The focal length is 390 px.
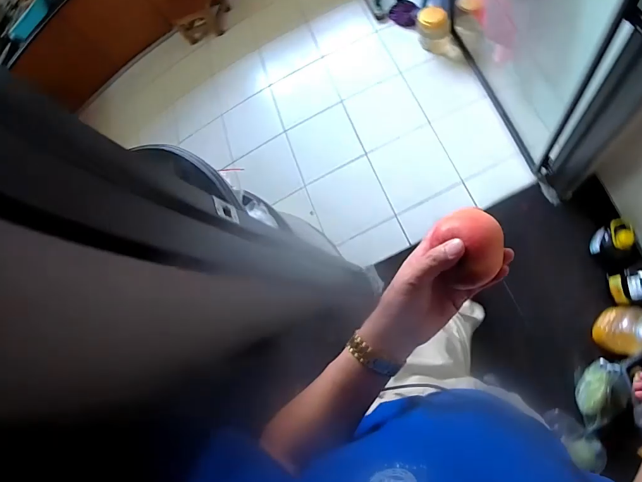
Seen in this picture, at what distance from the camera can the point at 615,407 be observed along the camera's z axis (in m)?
1.016

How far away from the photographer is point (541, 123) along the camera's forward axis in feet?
4.260

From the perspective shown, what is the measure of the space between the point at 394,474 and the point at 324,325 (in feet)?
2.632

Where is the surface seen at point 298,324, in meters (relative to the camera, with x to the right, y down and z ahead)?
(-0.067, 0.218, 1.029)

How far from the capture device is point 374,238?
61.94 inches

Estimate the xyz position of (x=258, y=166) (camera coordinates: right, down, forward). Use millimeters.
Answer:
(-310, -346, 1847)

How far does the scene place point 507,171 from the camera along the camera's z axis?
4.632 feet

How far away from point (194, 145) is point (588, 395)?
2118mm

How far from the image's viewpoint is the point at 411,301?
379 mm

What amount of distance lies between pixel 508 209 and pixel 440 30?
2.972ft

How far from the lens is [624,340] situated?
970 mm

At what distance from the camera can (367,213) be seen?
62.66 inches

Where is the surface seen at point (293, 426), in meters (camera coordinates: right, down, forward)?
(-0.043, 0.199, 0.393)

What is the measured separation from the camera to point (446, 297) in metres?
0.394

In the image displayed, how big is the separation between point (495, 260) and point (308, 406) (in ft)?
0.831

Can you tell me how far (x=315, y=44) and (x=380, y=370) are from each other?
73.87 inches

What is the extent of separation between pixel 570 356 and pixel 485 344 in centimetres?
35.3

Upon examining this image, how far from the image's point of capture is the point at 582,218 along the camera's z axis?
4.240 feet
